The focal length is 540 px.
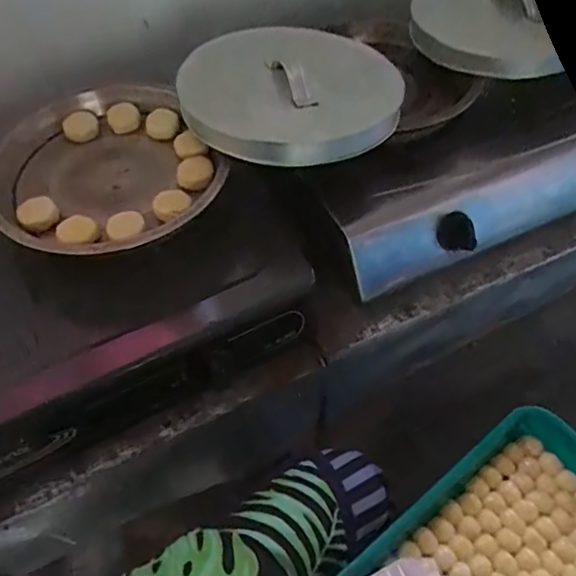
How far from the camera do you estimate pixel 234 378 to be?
0.588 m

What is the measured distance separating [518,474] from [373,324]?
21.7 centimetres

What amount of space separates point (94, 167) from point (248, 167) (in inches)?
8.37

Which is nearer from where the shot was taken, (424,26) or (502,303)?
(424,26)

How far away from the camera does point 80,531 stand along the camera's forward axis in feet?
2.067

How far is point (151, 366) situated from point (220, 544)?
0.589 feet

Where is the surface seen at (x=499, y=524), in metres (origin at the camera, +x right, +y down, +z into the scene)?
(0.197, 0.219, 0.505)

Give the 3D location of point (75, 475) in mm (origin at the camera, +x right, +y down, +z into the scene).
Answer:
(-219, 193, 559)

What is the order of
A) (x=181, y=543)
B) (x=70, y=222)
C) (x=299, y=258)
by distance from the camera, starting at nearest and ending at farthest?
(x=181, y=543)
(x=70, y=222)
(x=299, y=258)

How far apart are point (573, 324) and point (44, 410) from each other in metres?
0.975

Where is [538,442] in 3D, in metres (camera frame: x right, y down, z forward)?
(0.251, 0.155, 0.545)

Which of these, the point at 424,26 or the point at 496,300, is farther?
the point at 496,300

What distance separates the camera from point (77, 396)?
20.07 inches

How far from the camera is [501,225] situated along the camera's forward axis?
696 mm

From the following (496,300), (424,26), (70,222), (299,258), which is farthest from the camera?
(496,300)

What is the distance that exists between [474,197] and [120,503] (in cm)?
55.8

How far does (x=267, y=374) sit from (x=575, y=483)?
0.325m

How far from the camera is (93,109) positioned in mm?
651

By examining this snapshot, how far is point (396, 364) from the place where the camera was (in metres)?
0.760

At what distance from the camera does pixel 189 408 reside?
58.4 cm

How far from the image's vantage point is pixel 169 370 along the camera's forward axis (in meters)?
0.544

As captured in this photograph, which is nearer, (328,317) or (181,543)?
(181,543)

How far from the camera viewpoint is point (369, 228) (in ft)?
2.039
